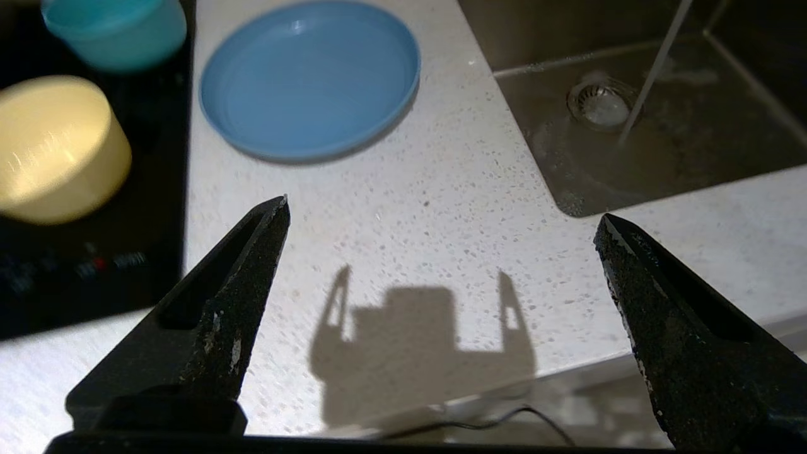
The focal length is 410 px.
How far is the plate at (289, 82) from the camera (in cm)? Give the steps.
Actual span ~ 19.6 cm
Opposite edges: (200, 92), (419, 70)
Apparent span = sqrt((419 - 200)**2 + (92 - 70)**2) = 220 px
Distance from the camera = focal length * actual span / apparent span = 410 * 19.6 / 220 = 36.5 cm
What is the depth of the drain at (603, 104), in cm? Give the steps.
Actual span ~ 10.2 cm
Opposite edges: (571, 89), (629, 116)
Apparent span = sqrt((629 - 571)**2 + (116 - 89)**2) = 64 px
Distance from the camera = focal length * actual span / apparent span = 410 * 10.2 / 64 = 65.3 cm
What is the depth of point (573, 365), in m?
0.261
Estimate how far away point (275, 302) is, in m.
0.292
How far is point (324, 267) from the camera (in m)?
0.302
